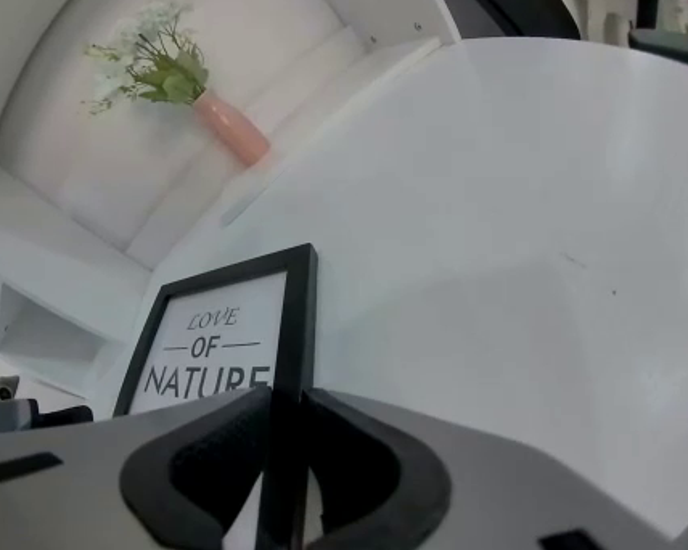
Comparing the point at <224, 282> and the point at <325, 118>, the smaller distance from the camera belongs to the point at <224, 282>.
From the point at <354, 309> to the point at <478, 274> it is 6.1cm.
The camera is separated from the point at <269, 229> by 22.5cm.
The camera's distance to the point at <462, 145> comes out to 14.7cm.
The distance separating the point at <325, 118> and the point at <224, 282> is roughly 25.7cm.
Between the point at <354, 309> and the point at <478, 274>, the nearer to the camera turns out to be the point at <478, 274>.
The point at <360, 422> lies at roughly 7.8cm from the camera.
